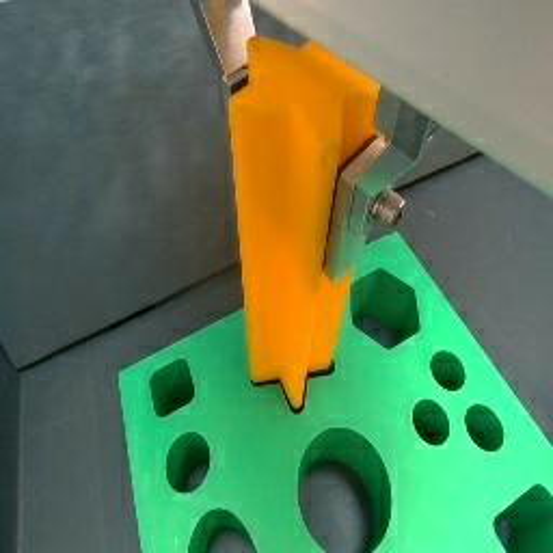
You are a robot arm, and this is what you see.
The camera is separated from pixel (104, 238) by 289 mm.
The camera sees pixel (547, 173) at a depth of 62 mm.
Comparing pixel (374, 338) and pixel (443, 199), the smaller distance from the camera belongs to pixel (374, 338).
Pixel (286, 402) lies at roughly 213 mm from the camera.
From the lens, pixel (264, 430) is about 205 mm away.
